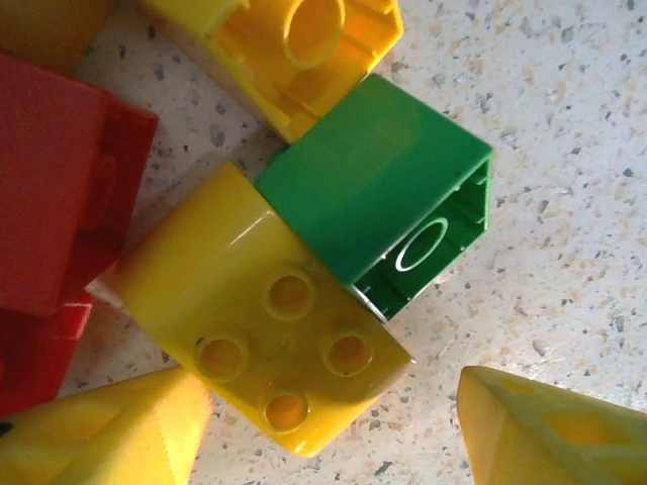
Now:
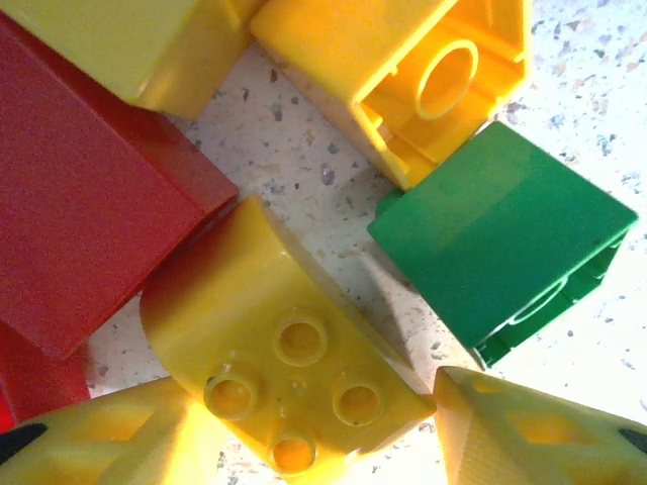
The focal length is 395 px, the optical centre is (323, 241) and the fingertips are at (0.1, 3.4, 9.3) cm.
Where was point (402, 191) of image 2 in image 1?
[288, 145]
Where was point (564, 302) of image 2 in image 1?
[452, 250]
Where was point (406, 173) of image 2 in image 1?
[288, 124]
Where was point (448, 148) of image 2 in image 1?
[331, 101]
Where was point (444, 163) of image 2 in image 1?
[326, 115]
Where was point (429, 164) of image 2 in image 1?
[312, 118]
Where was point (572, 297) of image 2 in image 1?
[459, 244]
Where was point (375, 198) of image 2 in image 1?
[267, 158]
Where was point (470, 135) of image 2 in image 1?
[351, 89]
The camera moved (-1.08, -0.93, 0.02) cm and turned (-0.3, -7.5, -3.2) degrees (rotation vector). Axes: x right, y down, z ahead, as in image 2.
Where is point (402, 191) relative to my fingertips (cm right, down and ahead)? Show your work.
Match in image 1: (288, 145)
Lens distortion: small
Without the rotation = (288, 145) rotated by (0.3, 7.5, 3.2) degrees = (345, 143)
Disparity in x = 345 - 402 = -57 px
Pixels from centre = 345 - 323 = 22 px
Depth = (focal length · move right - pixels from centre · move ahead) / disparity = (395 · (-1.08) - 22 · 0.02) / (-57) = (-426.6 - 0.44) / (-57) = -427.04 / (-57) = 7.5 cm
Right of the camera = (x - centre x) · depth / focal length = (402 - 323) · 7.5 / 395 = 1.5 cm
Down from the camera = (y - centre y) · depth / focal length = (191 - 241) · 7.5 / 395 = -0.9 cm
From the fingertips = (right, down, depth) - fingertips = (1.5, -0.9, 7.5) - (0.1, 3.4, 9.3) = (1.4, -4.3, -1.8) cm
Between the fingers? no
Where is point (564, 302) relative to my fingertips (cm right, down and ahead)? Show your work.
Match in image 1: (452, 250)
Lens distortion: small
Without the rotation = (452, 250) rotated by (0.3, 7.5, 3.2) degrees = (511, 257)
Disparity in x = 511 - 564 = -53 px
Pixels from centre = 511 - 323 = 188 px
Depth = (focal length · move right - pixels from centre · move ahead) / disparity = (395 · (-1.08) - 188 · 0.02) / (-53) = (-426.6 - 3.76) / (-53) = -430.36 / (-53) = 8.1 cm
Right of the camera = (x - centre x) · depth / focal length = (564 - 323) · 8.1 / 395 = 4.9 cm
Down from the camera = (y - centre y) · depth / focal length = (302 - 241) · 8.1 / 395 = 1.3 cm
From the fingertips = (right, down, depth) - fingertips = (4.9, 1.3, 8.1) - (0.1, 3.4, 9.3) = (4.8, -2.1, -1.2) cm
Between the fingers? no
